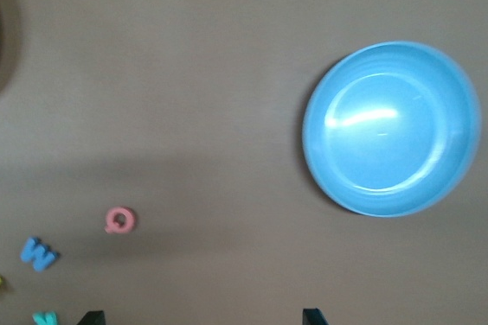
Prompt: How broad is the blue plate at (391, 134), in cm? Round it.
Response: 20 cm

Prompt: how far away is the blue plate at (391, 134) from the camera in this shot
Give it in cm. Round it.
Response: 40 cm

